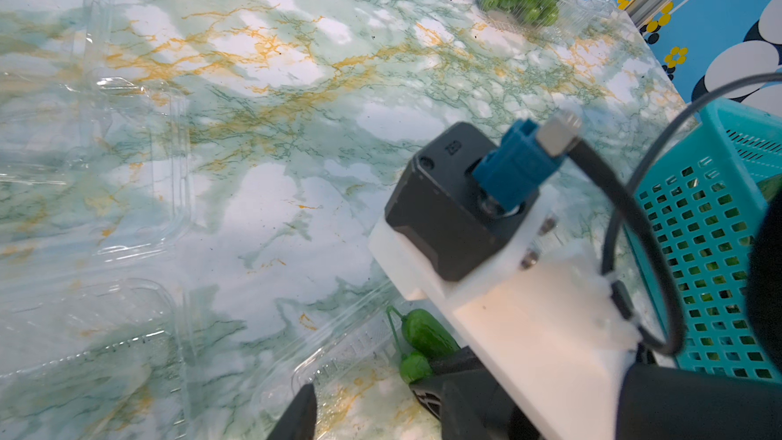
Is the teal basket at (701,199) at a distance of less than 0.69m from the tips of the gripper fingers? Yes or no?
Yes.
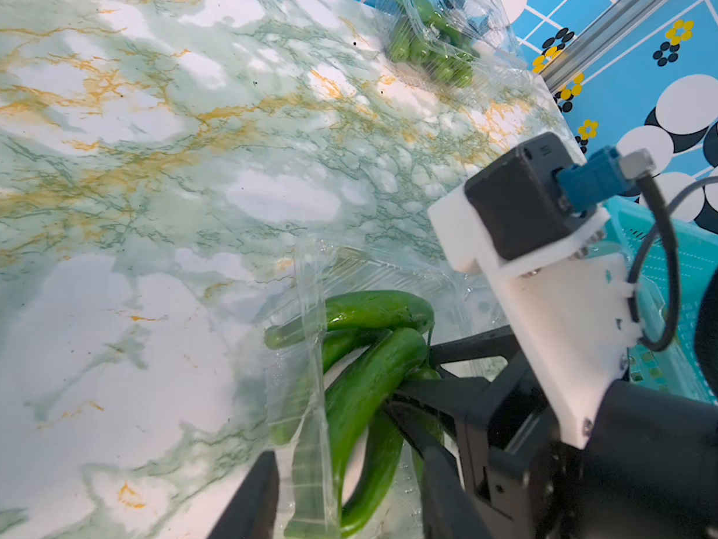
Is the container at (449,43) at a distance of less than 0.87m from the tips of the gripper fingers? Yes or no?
Yes.
